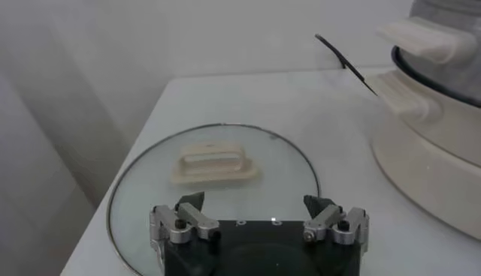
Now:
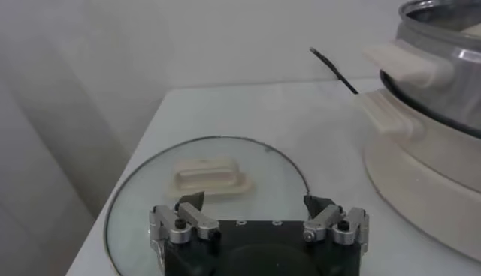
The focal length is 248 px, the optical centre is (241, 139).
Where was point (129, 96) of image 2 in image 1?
[130, 85]
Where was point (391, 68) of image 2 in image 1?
[409, 43]
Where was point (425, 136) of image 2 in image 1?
[441, 116]
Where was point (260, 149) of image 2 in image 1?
[265, 136]
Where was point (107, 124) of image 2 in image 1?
[108, 114]
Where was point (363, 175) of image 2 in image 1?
[371, 162]
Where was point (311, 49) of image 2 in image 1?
[316, 36]
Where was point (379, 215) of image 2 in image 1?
[389, 202]
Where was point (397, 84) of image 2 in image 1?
[411, 65]
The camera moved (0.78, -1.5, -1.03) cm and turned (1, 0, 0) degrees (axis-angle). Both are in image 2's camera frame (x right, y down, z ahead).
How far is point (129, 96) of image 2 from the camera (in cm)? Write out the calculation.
Same point in image 1: (130, 85)
Lens distortion: small
Without the rotation = (130, 85) rotated by (-1, 0, 0) degrees = (130, 90)
Disparity in y = 90 - 96 = -6 px, too small to triangulate
Estimated depth ≈ 64.9 cm
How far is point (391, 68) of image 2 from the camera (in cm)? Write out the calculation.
Same point in image 1: (409, 43)
Lens distortion: small
Without the rotation = (409, 43) rotated by (-1, 0, 0) degrees = (408, 48)
Disparity in y = 48 - 68 = -20 px
Pixels from centre = 48 - 139 = -91 px
Depth = (focal length · move down - pixels from centre · move ahead) / disparity = (248 · (-1.5) - (-91) · (-1.03)) / (-20) = (-372 - 93.73) / (-20) = -465.73 / (-20) = 23.3 cm
